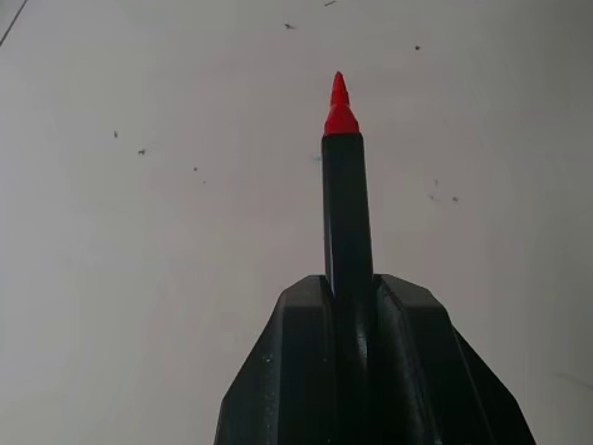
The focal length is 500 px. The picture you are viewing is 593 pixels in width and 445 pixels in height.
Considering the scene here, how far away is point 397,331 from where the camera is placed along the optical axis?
72mm

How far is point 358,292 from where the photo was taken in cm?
8.7

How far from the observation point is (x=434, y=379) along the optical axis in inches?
2.47

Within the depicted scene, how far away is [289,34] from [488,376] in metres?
0.201

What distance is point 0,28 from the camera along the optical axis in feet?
0.964

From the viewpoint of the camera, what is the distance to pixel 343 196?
99 mm

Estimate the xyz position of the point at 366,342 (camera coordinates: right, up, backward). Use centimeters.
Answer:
(1.2, -2.0, -8.1)

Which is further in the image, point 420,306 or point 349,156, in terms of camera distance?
point 349,156

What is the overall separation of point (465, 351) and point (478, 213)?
0.108m

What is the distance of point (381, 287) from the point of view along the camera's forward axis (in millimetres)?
86

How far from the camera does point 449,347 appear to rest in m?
0.067

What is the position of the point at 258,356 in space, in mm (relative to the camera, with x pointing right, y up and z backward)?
(-5, -19, -69)

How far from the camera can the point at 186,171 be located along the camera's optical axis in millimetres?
199

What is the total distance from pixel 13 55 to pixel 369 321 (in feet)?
0.908

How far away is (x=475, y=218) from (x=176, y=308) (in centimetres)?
10.5

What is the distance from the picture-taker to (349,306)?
8.6 centimetres

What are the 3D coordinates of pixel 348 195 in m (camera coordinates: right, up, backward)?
(0.010, 0.005, -0.099)

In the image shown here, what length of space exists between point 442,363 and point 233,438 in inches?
1.14
